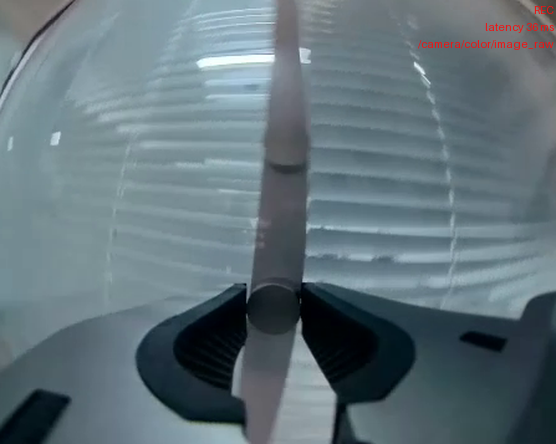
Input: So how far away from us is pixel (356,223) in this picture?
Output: roughly 149 millimeters
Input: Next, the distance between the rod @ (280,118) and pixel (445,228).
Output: roughly 179 millimeters
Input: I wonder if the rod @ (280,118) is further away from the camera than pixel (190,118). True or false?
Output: false
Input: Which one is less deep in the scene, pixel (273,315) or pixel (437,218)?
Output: pixel (273,315)
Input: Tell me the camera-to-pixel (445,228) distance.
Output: roughly 145 millimeters
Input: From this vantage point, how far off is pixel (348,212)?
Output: roughly 149 millimeters
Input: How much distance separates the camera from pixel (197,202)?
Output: roughly 156 millimeters
